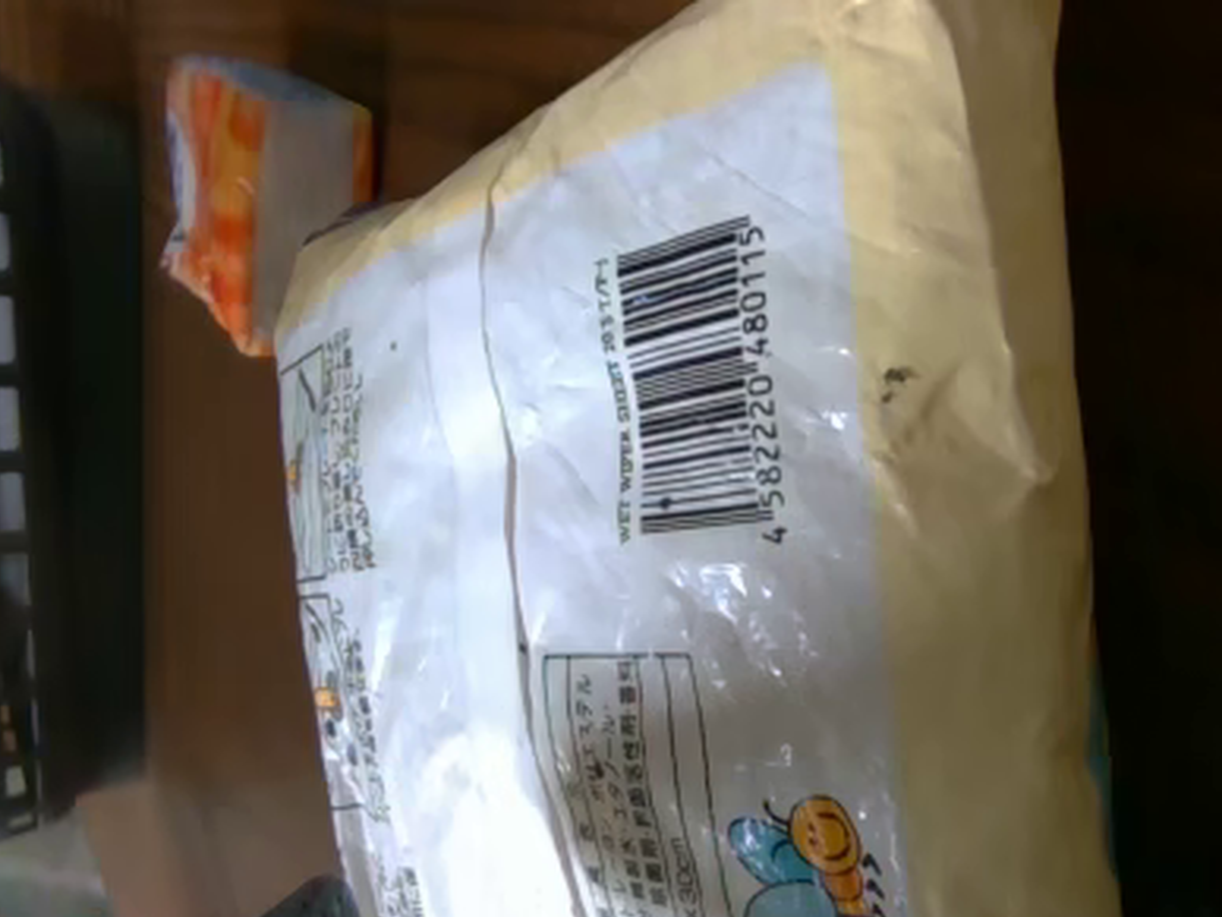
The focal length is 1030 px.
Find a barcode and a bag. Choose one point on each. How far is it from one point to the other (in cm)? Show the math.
Barcode: pixel (681, 272), depth ≈ 8.6 cm
Bag: pixel (681, 392), depth ≈ 8.7 cm
Gap in the image plane ≈ 1.0 cm
Depth gap = 8.7 - 8.6 = 0.1 cm
Distance = sqrt(gap in the image plane^2 + depth gap^2) = sqrt(1.0^2 + 0.1^2) = 1.0 cm
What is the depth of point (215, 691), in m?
0.377
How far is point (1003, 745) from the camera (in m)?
0.073
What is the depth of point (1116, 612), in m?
0.093
